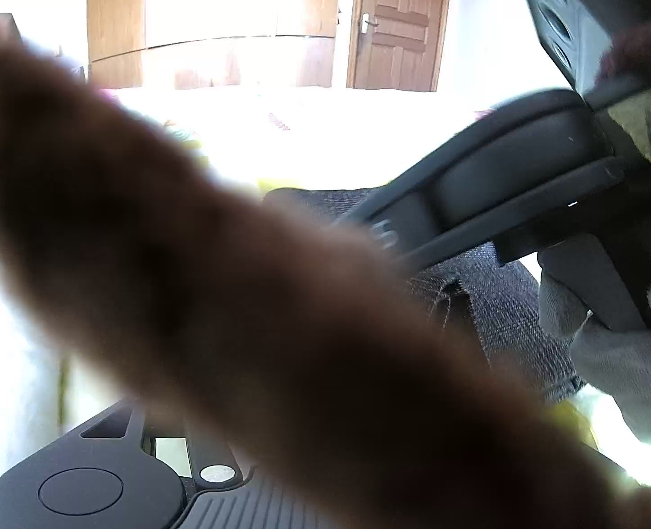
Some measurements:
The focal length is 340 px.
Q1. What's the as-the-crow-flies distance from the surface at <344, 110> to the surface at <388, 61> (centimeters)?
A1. 239.7

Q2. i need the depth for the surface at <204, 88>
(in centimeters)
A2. 192.0

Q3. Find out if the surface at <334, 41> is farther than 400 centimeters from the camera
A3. no

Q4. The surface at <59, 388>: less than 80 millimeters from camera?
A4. no

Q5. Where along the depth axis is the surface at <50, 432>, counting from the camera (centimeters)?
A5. 12.0

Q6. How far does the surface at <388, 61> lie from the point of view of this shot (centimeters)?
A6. 260.4

